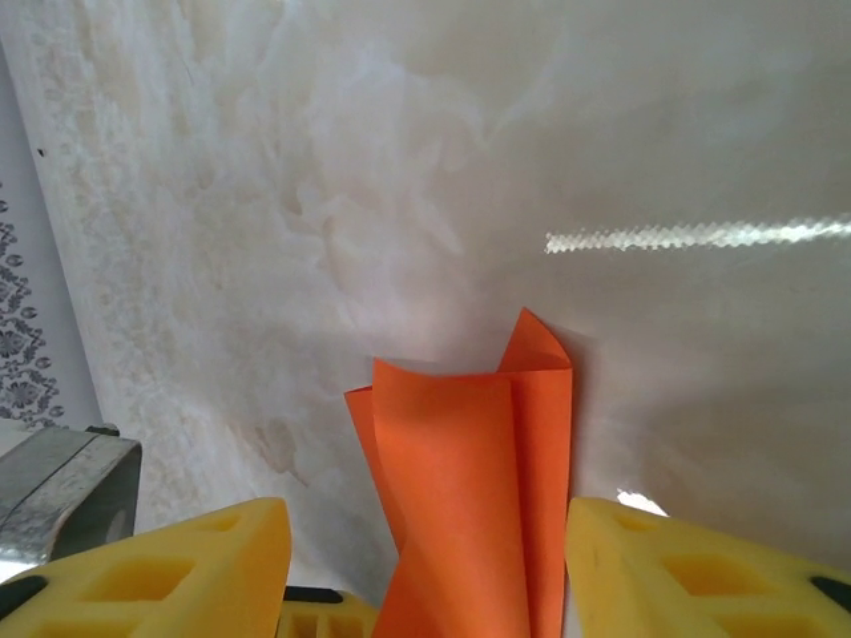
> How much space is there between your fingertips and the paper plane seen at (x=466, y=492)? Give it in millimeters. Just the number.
20
